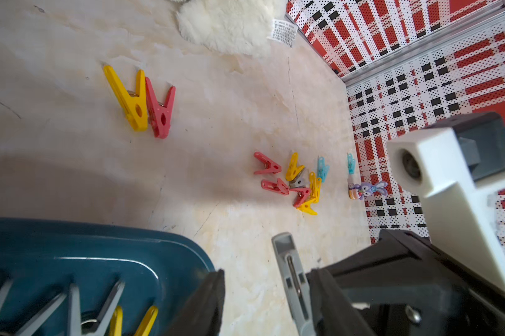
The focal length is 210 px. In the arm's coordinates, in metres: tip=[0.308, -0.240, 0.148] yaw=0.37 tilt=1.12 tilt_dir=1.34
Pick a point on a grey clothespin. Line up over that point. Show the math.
Grey clothespin: pixel (31, 326)
Spot straight below the gripper: (151, 267)
Gap right in the image ≈ -0.061 m
Gap up in the image ≈ -0.026 m
Image right, in the arm's axes = (cos(yaw), sin(yaw)) = (cos(0.37), sin(0.37)) = (0.932, 0.362)
Image up, in the arm's axes = (-sin(yaw), cos(yaw)) = (-0.362, 0.932)
Move = gap right · image right + gap up · image up = -0.061 · (0.932, 0.362) + (-0.026) · (-0.362, 0.932) = (-0.047, -0.046) m
Target = tip + move = (0.308, -0.240) + (-0.047, -0.046) = (0.261, -0.286) m
Length of the move = √((-0.047)² + (-0.046)²) = 0.066 m
Lined up already (within 0.02 m)? 0.066 ≥ 0.02, so no
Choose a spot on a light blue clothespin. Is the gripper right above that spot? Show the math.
Light blue clothespin: pixel (322, 168)
Spot straight below the gripper: (151, 267)
Gap right in the image ≈ 0.324 m
Gap up in the image ≈ 0.165 m
Image right, in the arm's axes = (cos(yaw), sin(yaw)) = (cos(0.37), sin(0.37)) = (0.932, 0.362)
Image up, in the arm's axes = (-sin(yaw), cos(yaw)) = (-0.362, 0.932)
Move = gap right · image right + gap up · image up = 0.324 · (0.932, 0.362) + 0.165 · (-0.362, 0.932) = (0.242, 0.271) m
Target = tip + move = (0.308, -0.240) + (0.242, 0.271) = (0.550, 0.031) m
Length of the move = √(0.242² + 0.271²) = 0.363 m
Lined up (within 0.02 m)? 0.363 ≥ 0.02, so no
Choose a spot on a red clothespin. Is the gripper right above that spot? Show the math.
Red clothespin: pixel (161, 111)
Spot straight below the gripper: (151, 267)
Gap right in the image ≈ -0.018 m (as if seen from straight overhead; perspective puts the point's pixel right of the landing spot)
Gap up in the image ≈ 0.129 m
Image right, in the arm's axes = (cos(yaw), sin(yaw)) = (cos(0.37), sin(0.37)) = (0.932, 0.362)
Image up, in the arm's axes = (-sin(yaw), cos(yaw)) = (-0.362, 0.932)
Move = gap right · image right + gap up · image up = -0.018 · (0.932, 0.362) + 0.129 · (-0.362, 0.932) = (-0.063, 0.114) m
Target = tip + move = (0.308, -0.240) + (-0.063, 0.114) = (0.245, -0.126) m
Length of the move = √((-0.063)² + 0.114²) = 0.130 m
Lined up (within 0.02 m)? 0.130 ≥ 0.02, so no
